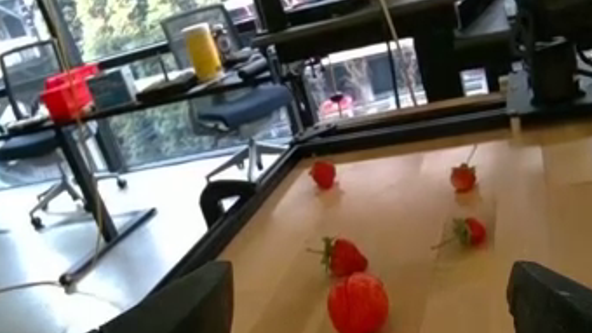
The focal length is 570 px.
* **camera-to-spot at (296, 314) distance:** 46 centimetres
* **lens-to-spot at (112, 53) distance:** 363 centimetres
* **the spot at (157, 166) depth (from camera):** 374 centimetres
